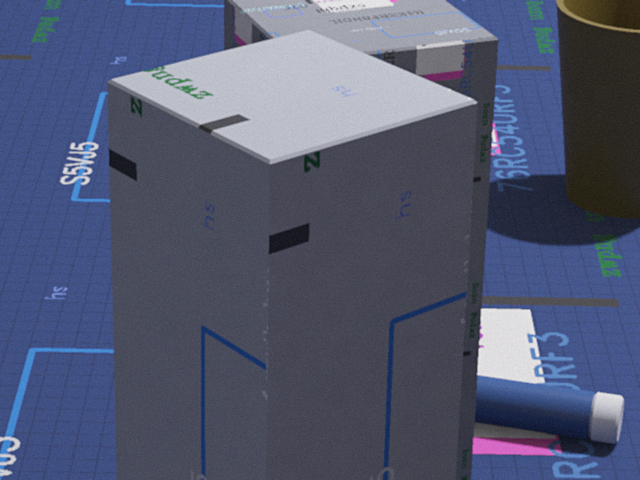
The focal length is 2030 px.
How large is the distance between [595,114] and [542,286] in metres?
0.095

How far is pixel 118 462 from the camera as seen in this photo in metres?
0.584

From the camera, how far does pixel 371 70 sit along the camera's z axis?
54.6 centimetres

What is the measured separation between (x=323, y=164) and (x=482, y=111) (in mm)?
148

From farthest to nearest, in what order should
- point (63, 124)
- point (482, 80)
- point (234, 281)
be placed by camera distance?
1. point (63, 124)
2. point (482, 80)
3. point (234, 281)

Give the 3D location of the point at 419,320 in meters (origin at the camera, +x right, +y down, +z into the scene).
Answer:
(0.027, 0.022, 0.543)

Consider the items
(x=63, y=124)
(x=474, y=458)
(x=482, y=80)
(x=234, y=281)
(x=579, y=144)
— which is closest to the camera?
(x=234, y=281)

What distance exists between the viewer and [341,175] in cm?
50.5

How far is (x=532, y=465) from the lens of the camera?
749 millimetres

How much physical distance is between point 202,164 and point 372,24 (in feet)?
0.468

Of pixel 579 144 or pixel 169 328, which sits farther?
pixel 579 144

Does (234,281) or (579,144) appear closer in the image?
(234,281)

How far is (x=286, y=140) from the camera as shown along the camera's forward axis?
50.0 cm

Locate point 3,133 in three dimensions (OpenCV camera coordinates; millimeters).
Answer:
(-161, -54, 1030)

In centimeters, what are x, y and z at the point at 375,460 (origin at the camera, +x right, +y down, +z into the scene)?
(1.5, 6.0, 55.1)

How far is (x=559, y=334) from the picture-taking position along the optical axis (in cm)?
84.4

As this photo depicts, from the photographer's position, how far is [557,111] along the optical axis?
1075 millimetres

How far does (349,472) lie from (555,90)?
58.8cm

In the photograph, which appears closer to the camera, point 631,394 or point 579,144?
point 631,394

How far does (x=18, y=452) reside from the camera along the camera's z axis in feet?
2.460

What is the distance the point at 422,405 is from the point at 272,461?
0.172ft

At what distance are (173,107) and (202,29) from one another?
2.197 feet

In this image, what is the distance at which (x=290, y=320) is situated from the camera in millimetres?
511
